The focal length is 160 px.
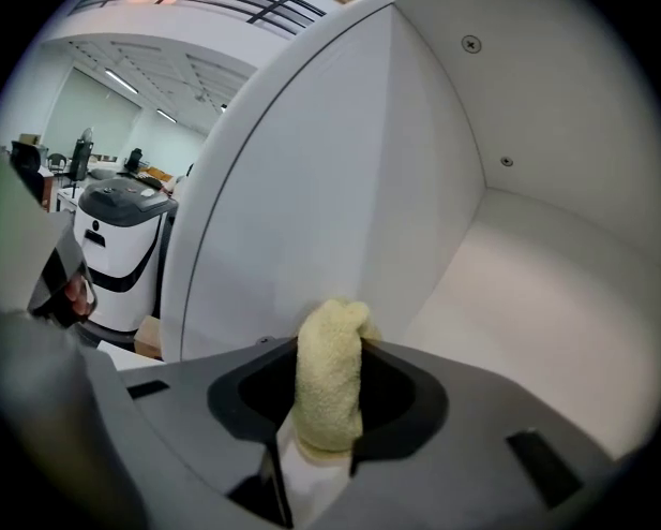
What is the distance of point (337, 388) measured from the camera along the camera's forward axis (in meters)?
0.072

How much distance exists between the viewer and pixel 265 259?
0.080m

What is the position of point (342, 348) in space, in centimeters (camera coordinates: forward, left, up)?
(7.6, -0.6, -4.2)

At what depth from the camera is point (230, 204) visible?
0.203 feet

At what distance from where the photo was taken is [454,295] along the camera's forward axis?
0.570 ft

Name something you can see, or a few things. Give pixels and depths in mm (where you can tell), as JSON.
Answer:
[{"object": "shelf", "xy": [544, 302]}, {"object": "cloth", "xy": [330, 381], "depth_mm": 72}]

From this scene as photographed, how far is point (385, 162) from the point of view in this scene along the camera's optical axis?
0.084 metres

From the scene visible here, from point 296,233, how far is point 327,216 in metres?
0.019

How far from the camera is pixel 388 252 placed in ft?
0.390

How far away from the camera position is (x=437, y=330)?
17.6cm

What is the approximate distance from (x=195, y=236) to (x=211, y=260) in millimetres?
14

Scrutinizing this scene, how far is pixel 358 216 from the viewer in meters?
0.093

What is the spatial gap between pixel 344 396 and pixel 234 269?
8.7 cm

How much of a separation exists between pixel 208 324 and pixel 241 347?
0.030m

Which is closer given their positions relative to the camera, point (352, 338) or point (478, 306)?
point (352, 338)

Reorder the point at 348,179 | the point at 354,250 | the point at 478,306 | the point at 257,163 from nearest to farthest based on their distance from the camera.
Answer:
1. the point at 257,163
2. the point at 348,179
3. the point at 354,250
4. the point at 478,306

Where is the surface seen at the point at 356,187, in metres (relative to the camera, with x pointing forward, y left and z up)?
(0.084, -0.014, 0.043)

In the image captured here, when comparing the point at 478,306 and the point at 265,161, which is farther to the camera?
the point at 478,306
